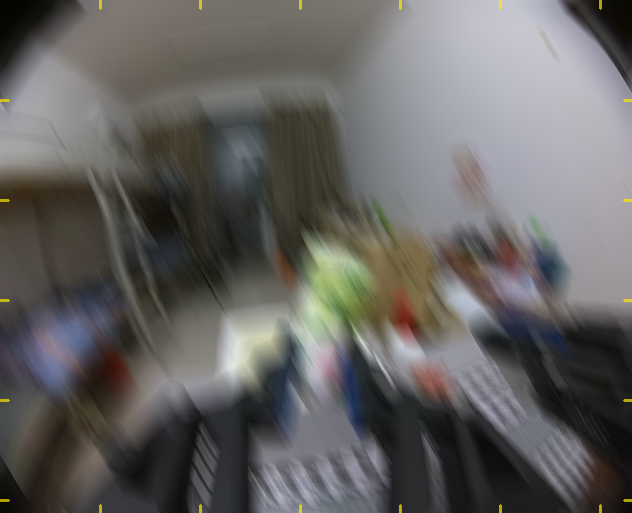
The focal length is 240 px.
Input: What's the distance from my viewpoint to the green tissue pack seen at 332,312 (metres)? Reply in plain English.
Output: Close to 0.106 m.
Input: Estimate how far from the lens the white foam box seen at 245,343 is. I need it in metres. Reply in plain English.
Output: Looks like 0.330 m.
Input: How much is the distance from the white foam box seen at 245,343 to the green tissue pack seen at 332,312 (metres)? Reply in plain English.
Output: About 0.263 m apart.
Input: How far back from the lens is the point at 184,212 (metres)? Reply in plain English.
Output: I'd estimate 2.925 m.
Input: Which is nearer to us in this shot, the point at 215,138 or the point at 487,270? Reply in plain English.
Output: Should be the point at 487,270.
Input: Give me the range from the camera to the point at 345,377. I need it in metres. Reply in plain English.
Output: Approximately 0.092 m.
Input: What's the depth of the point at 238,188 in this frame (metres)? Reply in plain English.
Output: Roughly 3.523 m from the viewpoint.
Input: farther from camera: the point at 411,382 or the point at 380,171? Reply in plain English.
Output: The point at 380,171, I'd say.
